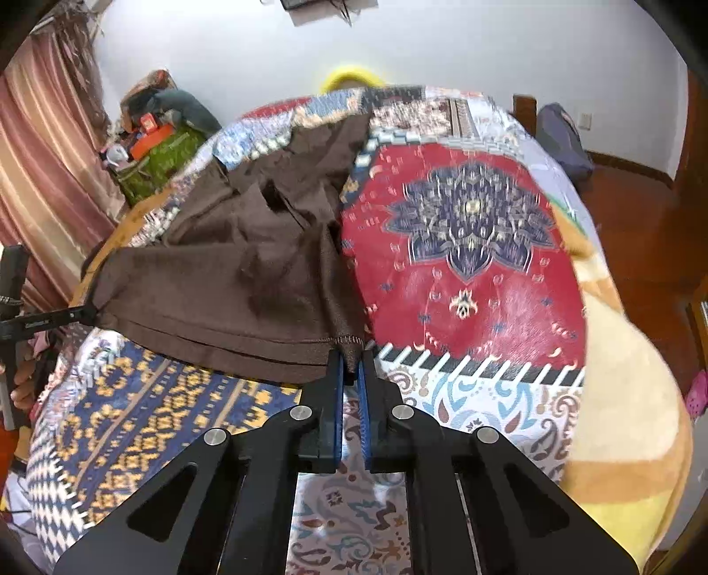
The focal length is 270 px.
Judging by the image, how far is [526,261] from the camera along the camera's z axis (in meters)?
0.120

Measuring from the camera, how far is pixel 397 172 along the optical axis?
21.7 cm

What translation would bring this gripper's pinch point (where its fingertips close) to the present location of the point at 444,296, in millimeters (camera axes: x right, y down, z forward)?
(48, -35, 1)

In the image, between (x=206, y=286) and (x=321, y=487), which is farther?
(x=206, y=286)

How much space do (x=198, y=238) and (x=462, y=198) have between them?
0.231m

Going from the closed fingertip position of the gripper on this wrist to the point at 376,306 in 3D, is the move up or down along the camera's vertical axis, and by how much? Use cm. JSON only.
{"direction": "up", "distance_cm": 3.0}

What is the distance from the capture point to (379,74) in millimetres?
991

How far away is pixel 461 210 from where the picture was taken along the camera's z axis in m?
0.161

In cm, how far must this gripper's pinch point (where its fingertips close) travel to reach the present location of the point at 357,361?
1.7

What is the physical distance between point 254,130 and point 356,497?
0.710m

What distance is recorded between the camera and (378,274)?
153mm

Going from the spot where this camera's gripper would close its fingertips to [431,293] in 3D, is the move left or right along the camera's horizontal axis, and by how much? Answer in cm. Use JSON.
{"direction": "right", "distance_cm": 4.3}

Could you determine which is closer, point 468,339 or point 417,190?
point 468,339

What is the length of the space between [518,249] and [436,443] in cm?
11.4

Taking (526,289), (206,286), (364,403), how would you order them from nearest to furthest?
(364,403), (526,289), (206,286)

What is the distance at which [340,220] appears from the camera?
0.183m

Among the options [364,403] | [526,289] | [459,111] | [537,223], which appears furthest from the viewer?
[459,111]

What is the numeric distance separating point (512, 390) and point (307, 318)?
104 millimetres

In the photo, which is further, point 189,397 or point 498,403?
point 189,397

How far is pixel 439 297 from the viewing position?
131 millimetres

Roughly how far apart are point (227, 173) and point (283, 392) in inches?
12.86

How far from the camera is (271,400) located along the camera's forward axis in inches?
5.18

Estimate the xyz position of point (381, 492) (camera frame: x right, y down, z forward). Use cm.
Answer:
(1.5, 8.2, 9.1)

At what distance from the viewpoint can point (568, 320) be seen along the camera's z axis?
0.092m

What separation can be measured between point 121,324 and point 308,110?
60.3cm

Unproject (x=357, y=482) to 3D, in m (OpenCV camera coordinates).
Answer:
(0.006, 0.081, 0.096)

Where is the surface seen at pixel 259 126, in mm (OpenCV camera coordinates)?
(-212, -419, 568)
